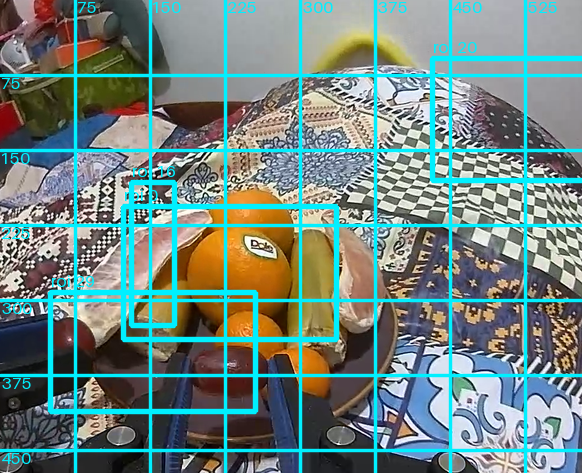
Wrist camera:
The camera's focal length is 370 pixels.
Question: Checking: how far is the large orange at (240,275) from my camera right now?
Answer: Its depth is about 19.6 cm.

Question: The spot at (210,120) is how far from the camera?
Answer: 88.0 cm or so.

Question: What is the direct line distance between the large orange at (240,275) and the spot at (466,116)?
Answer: Approximately 40.1 cm.

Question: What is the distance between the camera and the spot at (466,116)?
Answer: Looks like 43.6 cm.

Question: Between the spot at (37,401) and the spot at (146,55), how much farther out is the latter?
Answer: It's 130.6 cm farther away.

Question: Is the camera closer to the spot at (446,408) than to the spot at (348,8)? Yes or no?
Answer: Yes.

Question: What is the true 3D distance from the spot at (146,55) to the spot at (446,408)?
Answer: Just about 167.5 cm.

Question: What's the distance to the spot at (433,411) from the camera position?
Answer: Roughly 17.0 cm from the viewpoint.

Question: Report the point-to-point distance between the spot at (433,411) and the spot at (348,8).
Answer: Looks like 132.7 cm.

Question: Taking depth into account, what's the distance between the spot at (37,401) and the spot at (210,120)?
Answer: Looks like 86.4 cm.

